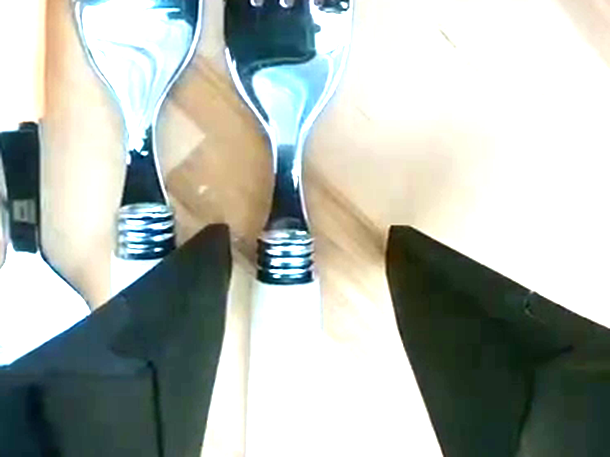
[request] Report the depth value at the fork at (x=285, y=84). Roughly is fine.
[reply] approximately 4 in
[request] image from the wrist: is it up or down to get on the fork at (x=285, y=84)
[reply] up
